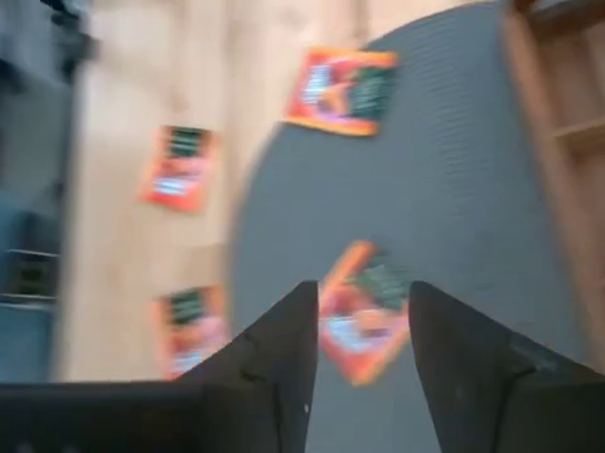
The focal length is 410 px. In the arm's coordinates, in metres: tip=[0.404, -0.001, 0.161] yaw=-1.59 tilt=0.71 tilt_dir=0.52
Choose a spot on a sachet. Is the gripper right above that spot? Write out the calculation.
Sachet: at (364, 315)
Where the gripper would land: (452, 315)
Offset right in the picture ≈ -0.056 m
Offset up in the picture ≈ 0.000 m
Picture right, in the arm's axes = (cos(yaw), sin(yaw)) = (cos(-1.59), sin(-1.59)) = (-0.019, -1.000)
Picture up, in the arm's axes = (-sin(yaw), cos(yaw)) = (1.000, -0.019)
Move = offset right × picture right + offset up × picture up = -0.056 × (-0.019, -1.000) + 0.000 × (1.000, -0.019) = (0.001, 0.056) m
New position = tip + move = (0.404, -0.001) + (0.001, 0.056) = (0.405, 0.055) m
Distance to move = √(0.001² + 0.056²) = 0.056 m
Lined up (within 0.02 m)? 0.056 ≥ 0.02, so no
